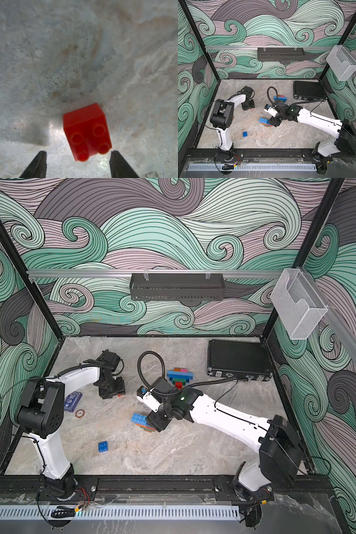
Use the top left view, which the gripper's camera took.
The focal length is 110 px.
**Question:** What tool-frame translation puts the tip on the red square lego brick at x=86, y=132? (in inches)
**Answer:** right: 0.2, up: 1.0, back: 0.0

